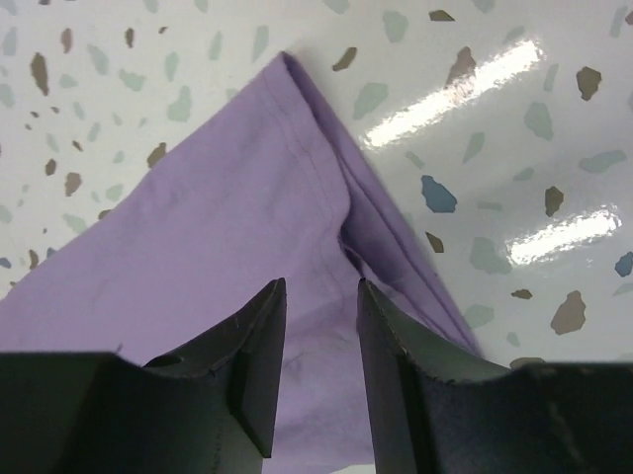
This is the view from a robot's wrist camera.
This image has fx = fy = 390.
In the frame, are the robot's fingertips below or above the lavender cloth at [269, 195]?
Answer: below
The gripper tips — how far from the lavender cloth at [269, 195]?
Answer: approx 8.3 cm
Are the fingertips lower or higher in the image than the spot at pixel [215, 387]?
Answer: higher
